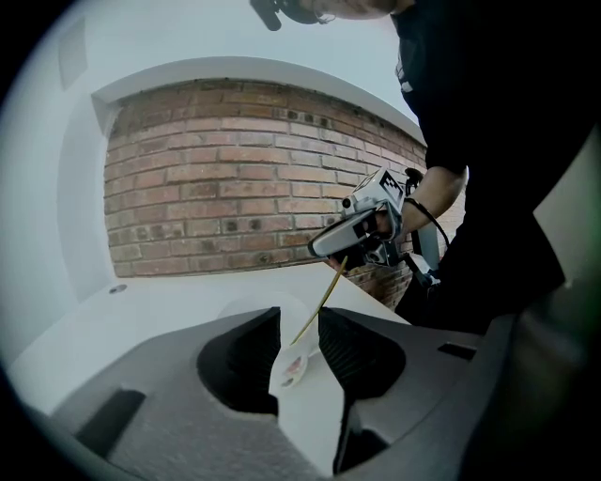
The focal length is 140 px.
Along the viewing direction, how far away is point x=236, y=244?
about 44.0 cm

Estimate how far from the lens point x=224, y=294 is.
about 32.5 cm

distance point x=236, y=244 and point x=224, y=294
about 16.9 cm

How far are point x=377, y=163 and point x=401, y=289 from each other?
about 85.5 cm

